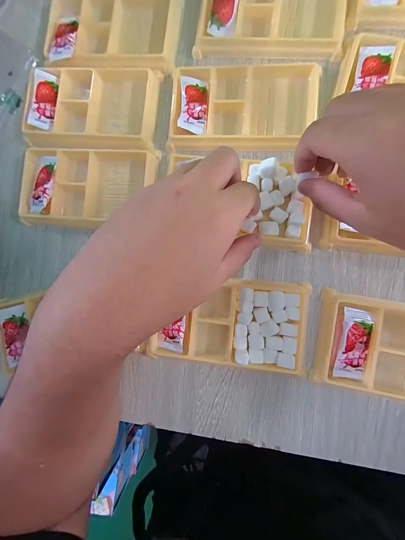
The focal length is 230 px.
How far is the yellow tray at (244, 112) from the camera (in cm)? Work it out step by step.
Edge pixels: (171, 107), (317, 107)
True size ≈ 13.4 cm
Size in pixels = 317 - 171 = 146 px
Distance = focal length · true size / size in pixels = 230 · 13.4 / 146 = 21.1 cm
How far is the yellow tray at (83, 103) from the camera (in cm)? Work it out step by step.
Edge pixels: (24, 109), (157, 109)
True size ≈ 13.1 cm
Size in pixels = 157 - 24 = 133 px
Distance = focal length · true size / size in pixels = 230 · 13.1 / 133 = 22.7 cm
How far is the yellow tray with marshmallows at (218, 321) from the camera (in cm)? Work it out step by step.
Edge pixels: (148, 341), (303, 357)
True size ≈ 13.6 cm
Size in pixels = √((303 - 148)² + (357 - 341)²) = 156 px
Distance = focal length · true size / size in pixels = 230 · 13.6 / 156 = 20.1 cm
